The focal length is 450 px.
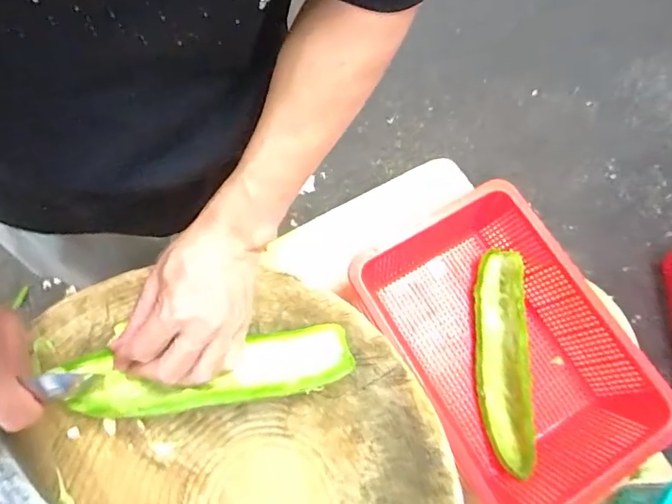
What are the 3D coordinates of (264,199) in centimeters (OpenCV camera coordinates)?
(-5.7, -4.2, 34.5)

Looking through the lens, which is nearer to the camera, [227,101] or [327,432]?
[227,101]

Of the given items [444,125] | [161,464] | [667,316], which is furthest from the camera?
[444,125]

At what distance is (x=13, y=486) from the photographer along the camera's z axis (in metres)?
0.329

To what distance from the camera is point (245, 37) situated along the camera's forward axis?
0.293m

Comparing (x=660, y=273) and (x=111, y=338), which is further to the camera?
(x=660, y=273)

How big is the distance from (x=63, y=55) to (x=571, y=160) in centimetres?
163.7

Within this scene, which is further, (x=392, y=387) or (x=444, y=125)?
(x=444, y=125)

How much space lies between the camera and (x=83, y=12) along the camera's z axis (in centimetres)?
22.5

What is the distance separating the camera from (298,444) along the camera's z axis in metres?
0.381

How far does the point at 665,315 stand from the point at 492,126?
2.442 feet

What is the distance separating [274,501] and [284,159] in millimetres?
267

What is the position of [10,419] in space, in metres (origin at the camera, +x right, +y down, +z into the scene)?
(-0.218, 0.110, 0.296)

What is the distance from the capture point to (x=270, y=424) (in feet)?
1.254

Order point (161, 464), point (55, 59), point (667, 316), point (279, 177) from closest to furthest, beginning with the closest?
point (55, 59) < point (279, 177) < point (161, 464) < point (667, 316)

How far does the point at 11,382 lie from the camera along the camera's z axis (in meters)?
0.293

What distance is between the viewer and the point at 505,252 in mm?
559

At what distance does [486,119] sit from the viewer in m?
1.548

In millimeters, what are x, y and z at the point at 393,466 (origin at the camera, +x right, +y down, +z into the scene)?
(44, 169, 381)

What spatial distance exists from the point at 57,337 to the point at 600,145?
1.618m

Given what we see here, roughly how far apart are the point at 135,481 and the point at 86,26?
13.25 inches

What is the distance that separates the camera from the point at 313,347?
15.47 inches

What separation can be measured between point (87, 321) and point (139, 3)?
267 millimetres
